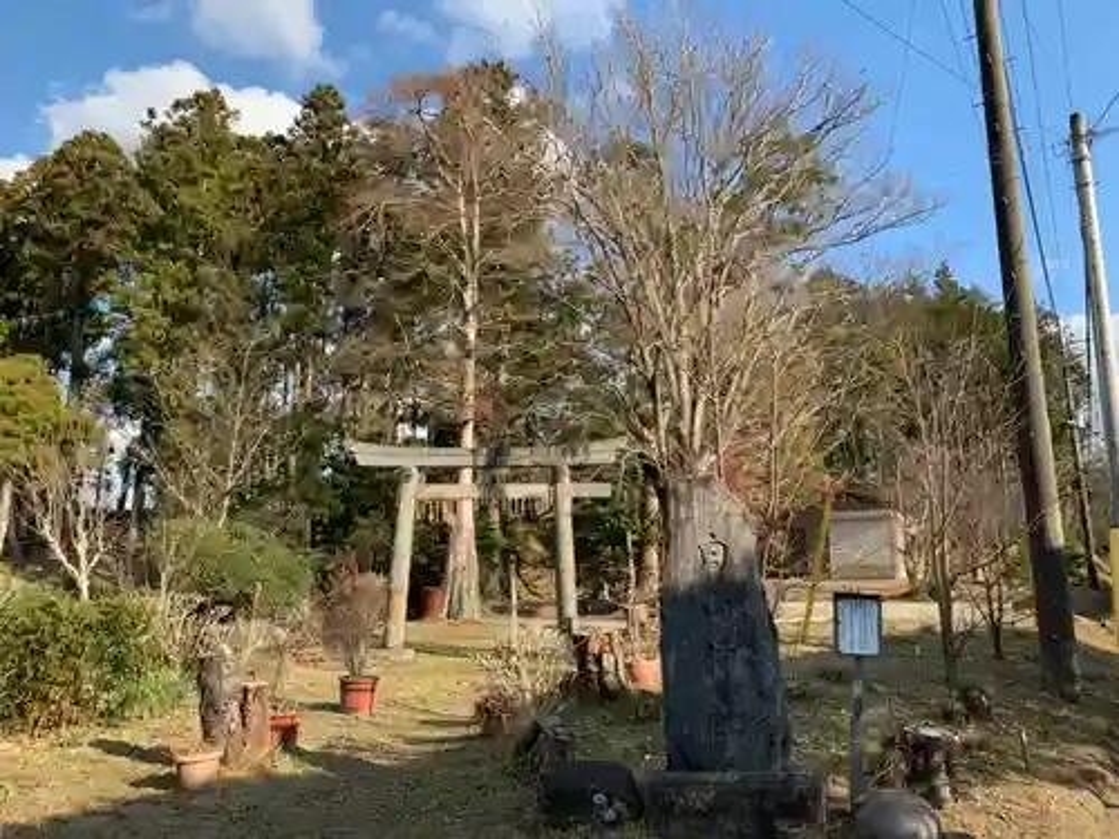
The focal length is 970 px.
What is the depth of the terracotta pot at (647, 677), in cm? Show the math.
Opposite edges: (645, 658), (645, 691)
Physical size ≈ 27.7 cm
Size in pixels = 691 - 658 = 33 px
Depth = focal length × physical size / size in pixels = 970 × 27.7 / 33 = 814.2 cm
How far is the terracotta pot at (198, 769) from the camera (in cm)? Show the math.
Opposite edges: (174, 763), (221, 763)
Physical size ≈ 27.2 cm
Size in pixels = 221 - 174 = 47 px
Depth = focal length × physical size / size in pixels = 970 × 27.2 / 47 = 561.4 cm
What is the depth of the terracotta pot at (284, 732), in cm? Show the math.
Opposite edges: (285, 713), (285, 751)
Physical size ≈ 25.7 cm
Size in pixels = 751 - 713 = 38 px
Depth = focal length × physical size / size in pixels = 970 × 25.7 / 38 = 656.0 cm
